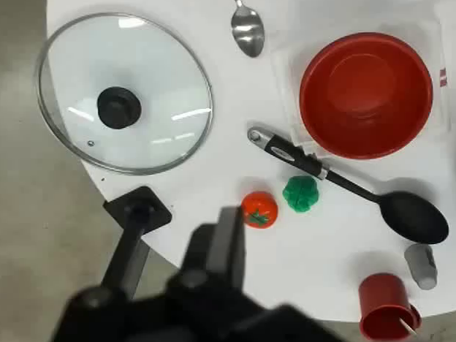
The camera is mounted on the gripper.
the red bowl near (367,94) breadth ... 164 millimetres
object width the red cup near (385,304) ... 83 millimetres
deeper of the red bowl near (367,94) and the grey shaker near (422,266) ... the grey shaker
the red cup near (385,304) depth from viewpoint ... 836 millimetres
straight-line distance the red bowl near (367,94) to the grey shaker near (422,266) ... 302 millimetres
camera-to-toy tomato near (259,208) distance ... 801 millimetres
